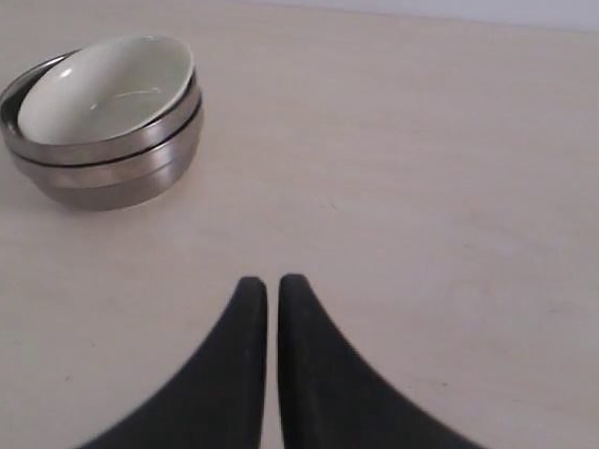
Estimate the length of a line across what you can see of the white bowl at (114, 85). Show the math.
Real size ≈ 12.5 cm
Edges: (18, 120), (193, 61)
Size in pixels = sqrt((193 - 18)^2 + (120 - 61)^2) = 185 px
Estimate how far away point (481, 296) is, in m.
0.32
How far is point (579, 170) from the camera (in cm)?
40.3
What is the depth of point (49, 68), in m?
0.39
